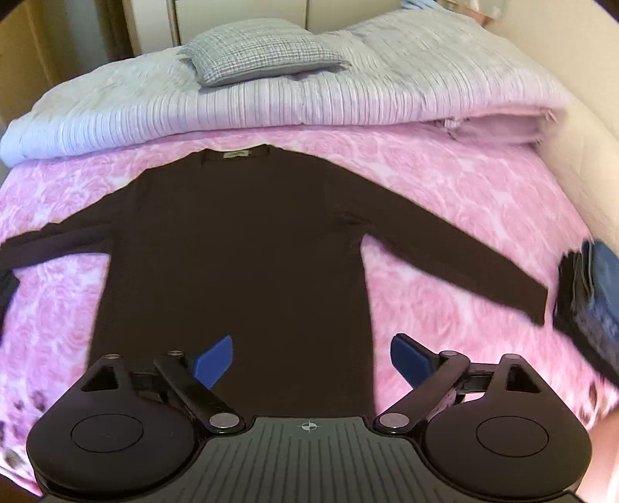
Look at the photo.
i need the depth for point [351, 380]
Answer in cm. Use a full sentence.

Relative to the camera, point [351, 380] sits at a depth of 40.0 cm.

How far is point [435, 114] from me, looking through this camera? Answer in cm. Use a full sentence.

Relative to the camera, point [435, 114] sits at a depth of 62.4 cm.

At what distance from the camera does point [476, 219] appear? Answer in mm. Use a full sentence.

In this image, the depth of point [476, 219] is roughly 576 mm.

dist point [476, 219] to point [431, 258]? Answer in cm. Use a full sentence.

The estimated distance from point [431, 258] to point [476, 219] is 19.5 cm.

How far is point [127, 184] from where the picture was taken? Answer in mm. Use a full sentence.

Point [127, 184] has a depth from the camera of 553 mm.

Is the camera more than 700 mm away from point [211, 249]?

No.

